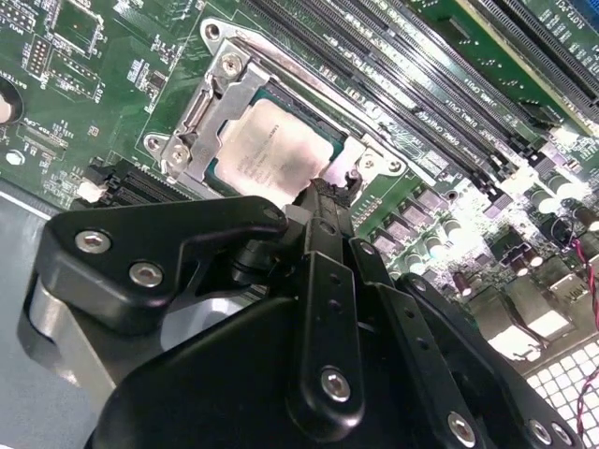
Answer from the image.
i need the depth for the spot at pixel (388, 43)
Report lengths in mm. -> It's about 139 millimetres away.
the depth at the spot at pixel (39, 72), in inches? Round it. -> 6 inches, roughly.
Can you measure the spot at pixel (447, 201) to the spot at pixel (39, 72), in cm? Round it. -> 19 centimetres or so.
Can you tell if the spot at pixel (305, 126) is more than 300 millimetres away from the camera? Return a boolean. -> False
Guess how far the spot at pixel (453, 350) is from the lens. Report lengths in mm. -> About 99 millimetres.
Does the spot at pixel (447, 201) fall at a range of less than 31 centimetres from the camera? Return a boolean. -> True
